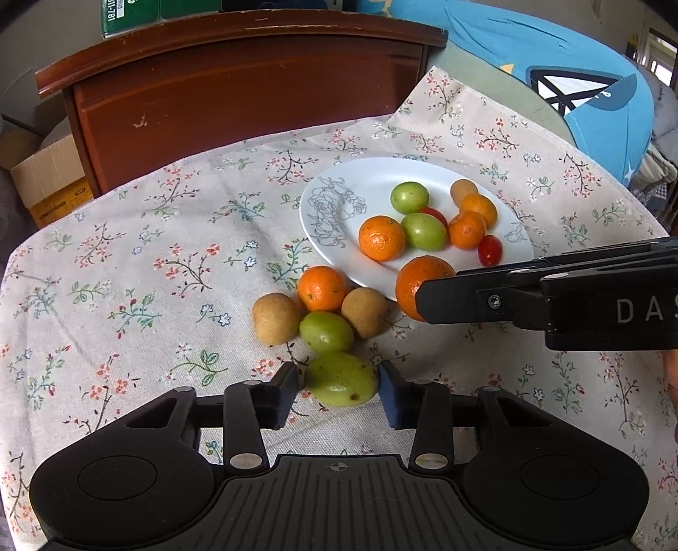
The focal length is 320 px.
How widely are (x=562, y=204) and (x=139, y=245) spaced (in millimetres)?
440

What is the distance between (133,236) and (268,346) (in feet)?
0.55

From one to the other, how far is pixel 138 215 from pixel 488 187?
1.247 feet

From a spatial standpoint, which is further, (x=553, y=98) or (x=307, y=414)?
(x=553, y=98)

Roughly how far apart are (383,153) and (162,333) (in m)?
0.31

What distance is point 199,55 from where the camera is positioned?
21.9 centimetres

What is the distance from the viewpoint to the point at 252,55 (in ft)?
0.82

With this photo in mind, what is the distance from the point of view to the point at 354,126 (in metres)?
0.38

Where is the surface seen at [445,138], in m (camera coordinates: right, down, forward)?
(0.149, -0.218, 0.390)

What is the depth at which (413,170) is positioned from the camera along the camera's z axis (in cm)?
31.4

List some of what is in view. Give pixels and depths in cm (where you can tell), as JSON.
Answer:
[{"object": "dark wooden cabinet", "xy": [237, 84], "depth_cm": 26.7}, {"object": "orange", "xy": [321, 288], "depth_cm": 18.4}, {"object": "white plate", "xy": [364, 178], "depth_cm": 29.7}, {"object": "large green fruit", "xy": [341, 379], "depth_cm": 14.9}, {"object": "blue cushion", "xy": [571, 84], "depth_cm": 22.1}, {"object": "cardboard box", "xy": [46, 178]}]

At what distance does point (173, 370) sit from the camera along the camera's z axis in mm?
164

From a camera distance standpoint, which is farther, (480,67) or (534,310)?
(480,67)

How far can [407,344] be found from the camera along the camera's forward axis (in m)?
0.19

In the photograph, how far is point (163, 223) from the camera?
0.794ft

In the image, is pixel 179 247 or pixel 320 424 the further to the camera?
pixel 179 247

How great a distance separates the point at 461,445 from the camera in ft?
0.47

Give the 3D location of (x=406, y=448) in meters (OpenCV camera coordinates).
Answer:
(0.034, 0.080, 0.147)
